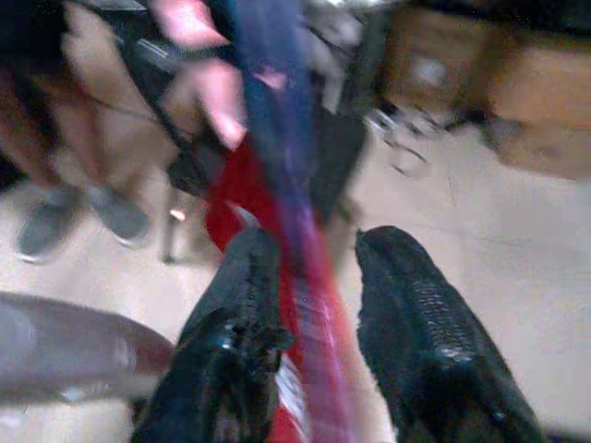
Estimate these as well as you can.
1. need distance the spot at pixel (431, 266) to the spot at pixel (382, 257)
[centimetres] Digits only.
1.0
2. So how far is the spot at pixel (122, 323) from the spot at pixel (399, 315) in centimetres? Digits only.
43.9
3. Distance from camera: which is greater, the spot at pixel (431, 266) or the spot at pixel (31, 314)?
spot at pixel (31, 314)
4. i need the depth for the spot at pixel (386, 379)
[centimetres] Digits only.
7.1
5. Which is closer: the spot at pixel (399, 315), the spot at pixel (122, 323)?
spot at pixel (399, 315)
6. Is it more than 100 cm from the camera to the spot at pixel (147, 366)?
no
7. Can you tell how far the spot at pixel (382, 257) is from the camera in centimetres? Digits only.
8.1
